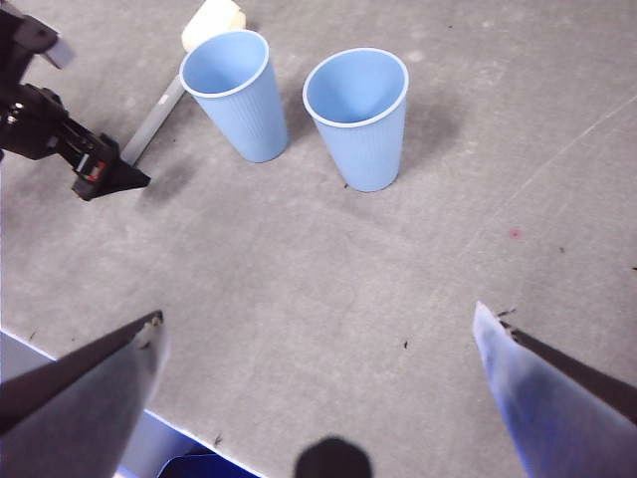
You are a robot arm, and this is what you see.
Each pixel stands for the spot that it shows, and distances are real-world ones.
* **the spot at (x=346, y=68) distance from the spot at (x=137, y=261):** 27.0 cm
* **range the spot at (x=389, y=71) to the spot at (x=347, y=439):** 28.6 cm
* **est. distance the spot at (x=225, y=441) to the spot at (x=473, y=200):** 28.6 cm
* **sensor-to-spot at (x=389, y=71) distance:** 36.3 cm
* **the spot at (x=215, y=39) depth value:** 41.1 cm
